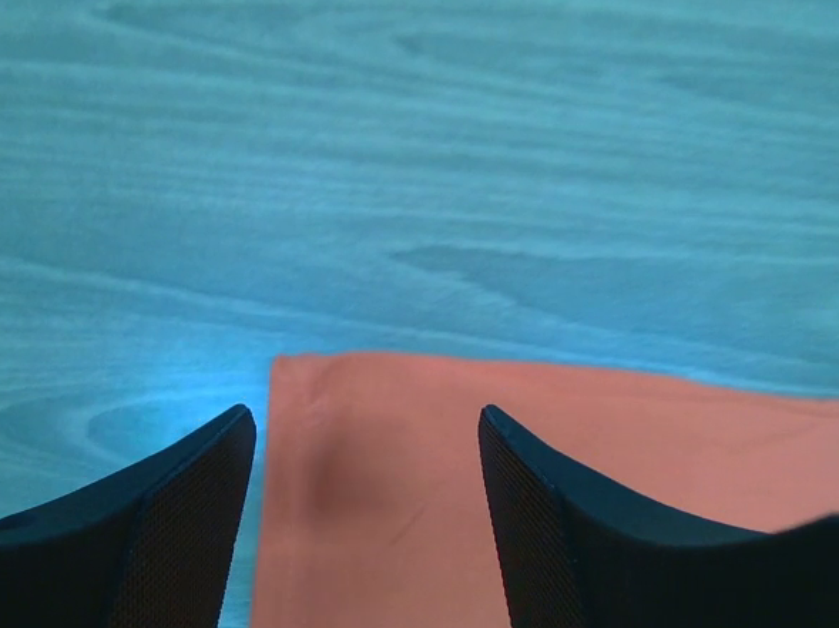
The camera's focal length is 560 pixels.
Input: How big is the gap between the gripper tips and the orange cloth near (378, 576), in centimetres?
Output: 7.9
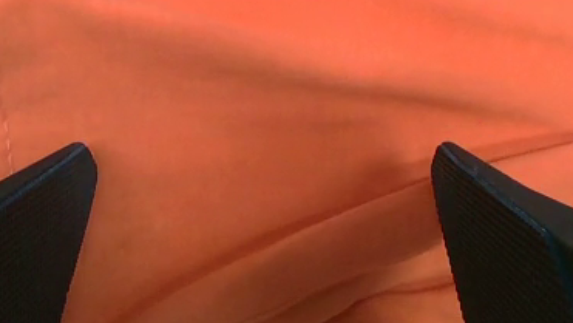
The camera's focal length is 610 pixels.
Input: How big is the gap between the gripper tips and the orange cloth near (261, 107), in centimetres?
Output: 2.3
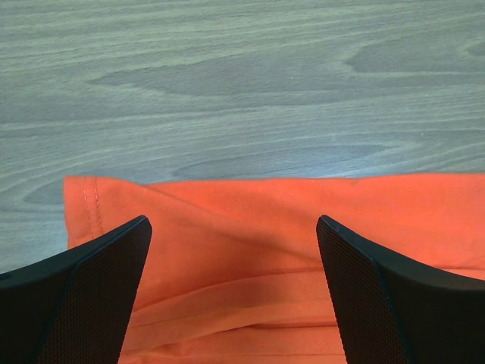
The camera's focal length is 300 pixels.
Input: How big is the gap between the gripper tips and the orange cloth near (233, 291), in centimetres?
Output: 5.7
